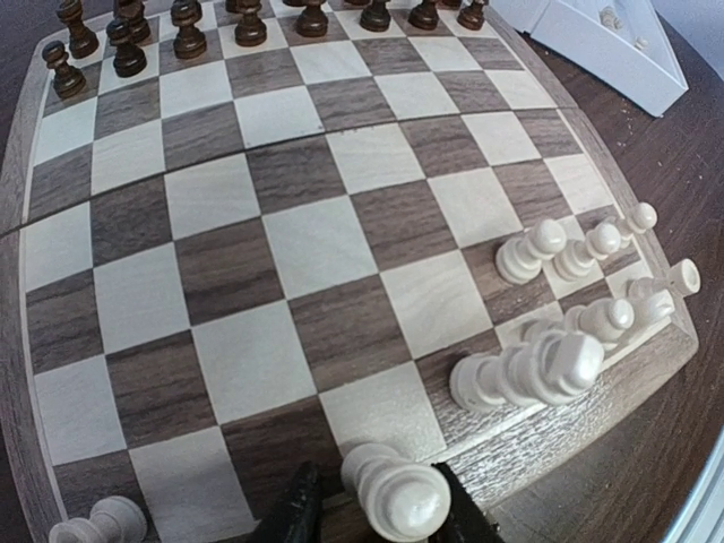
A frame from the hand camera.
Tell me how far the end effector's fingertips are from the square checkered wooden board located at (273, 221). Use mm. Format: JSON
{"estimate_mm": 85}
